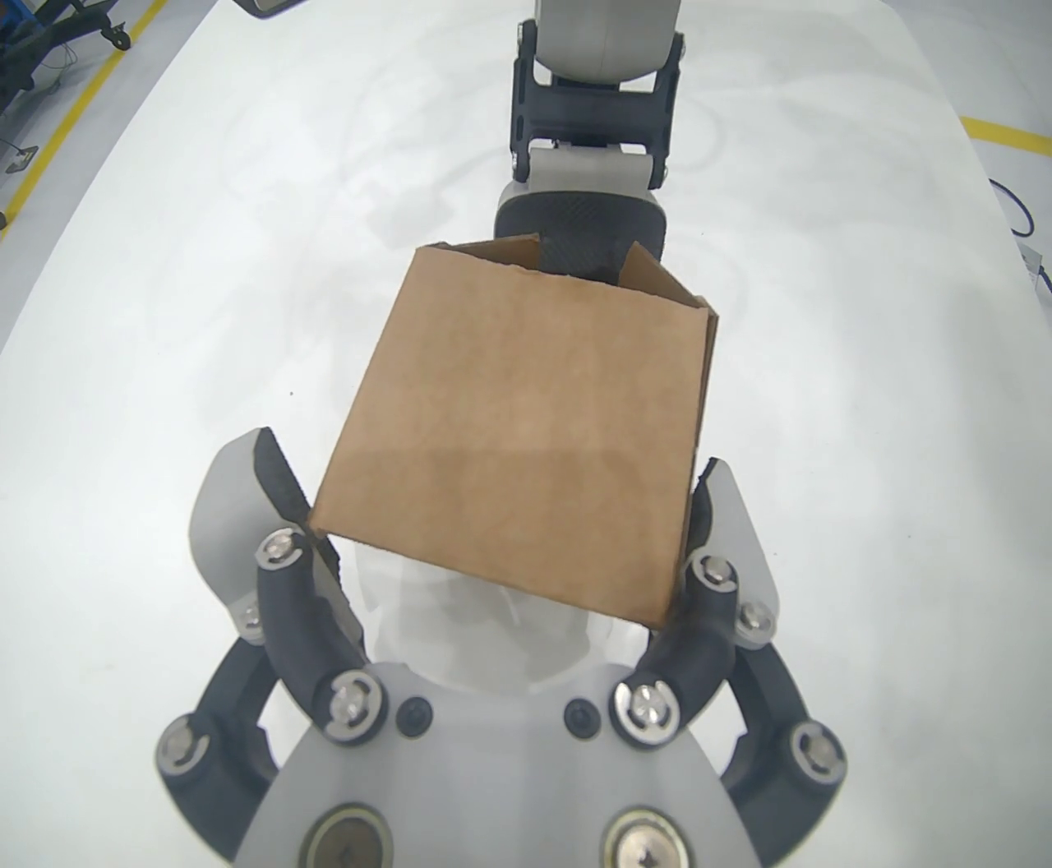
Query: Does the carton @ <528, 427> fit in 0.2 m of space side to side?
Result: yes
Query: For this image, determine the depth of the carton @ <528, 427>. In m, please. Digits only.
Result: 0.090
